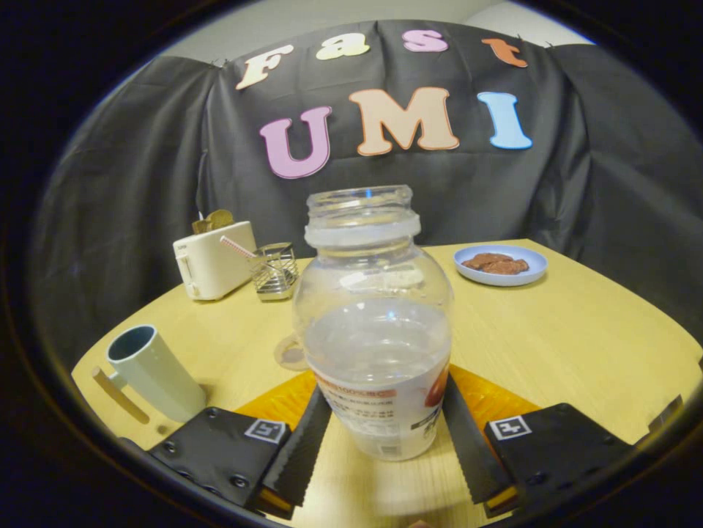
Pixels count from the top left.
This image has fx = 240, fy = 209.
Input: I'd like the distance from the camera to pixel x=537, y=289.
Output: roughly 29.2 cm
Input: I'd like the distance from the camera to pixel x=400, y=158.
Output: roughly 69.9 cm
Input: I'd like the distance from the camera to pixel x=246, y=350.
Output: roughly 27.0 cm
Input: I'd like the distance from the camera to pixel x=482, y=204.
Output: roughly 65.6 cm
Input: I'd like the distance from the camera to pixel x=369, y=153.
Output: roughly 72.1 cm
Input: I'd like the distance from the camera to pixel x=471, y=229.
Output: roughly 69.0 cm
